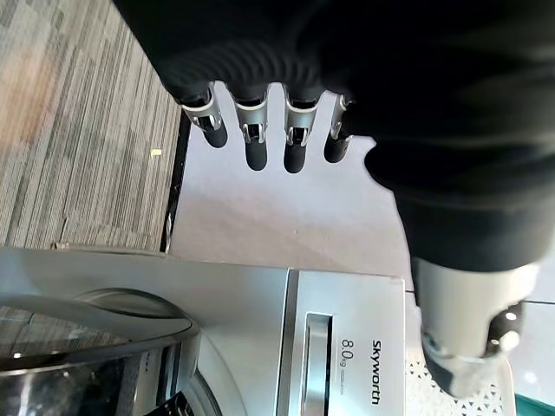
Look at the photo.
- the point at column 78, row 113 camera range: 0.672 metres
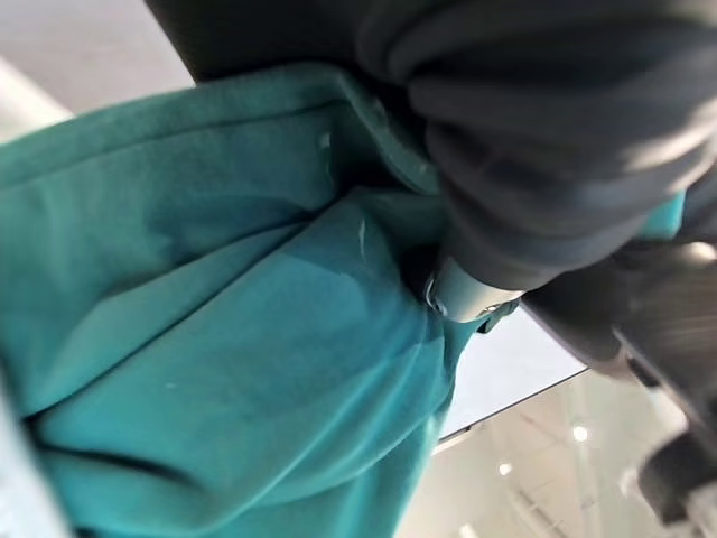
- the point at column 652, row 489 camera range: 0.092 metres
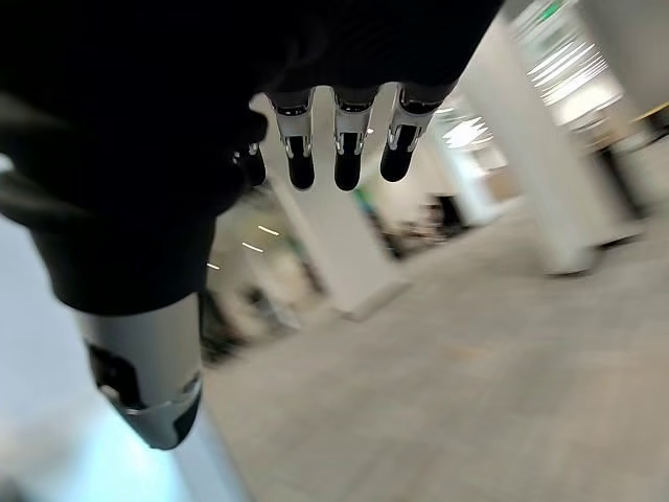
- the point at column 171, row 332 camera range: 0.090 metres
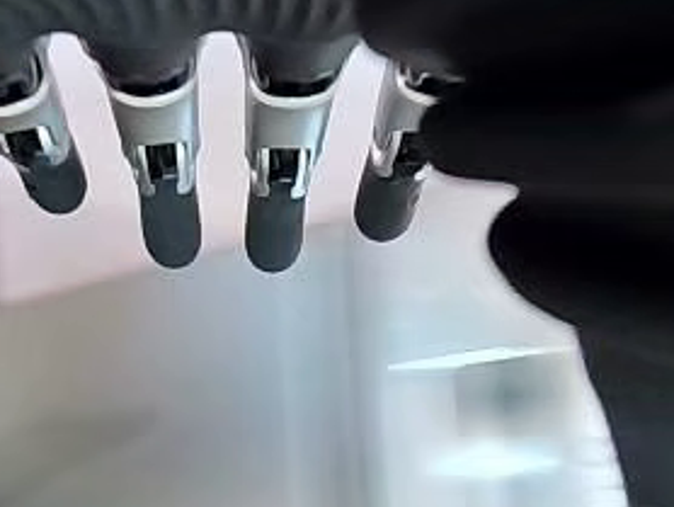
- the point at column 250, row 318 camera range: 0.277 metres
